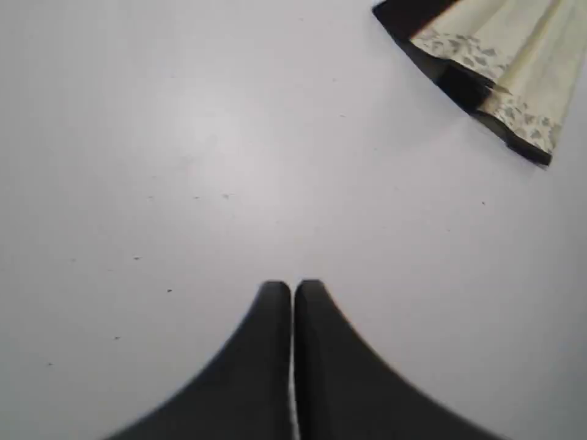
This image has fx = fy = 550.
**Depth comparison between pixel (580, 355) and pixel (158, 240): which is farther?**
pixel (580, 355)

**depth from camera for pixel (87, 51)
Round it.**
0.29 m

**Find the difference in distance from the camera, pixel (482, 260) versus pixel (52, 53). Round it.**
0.04 m

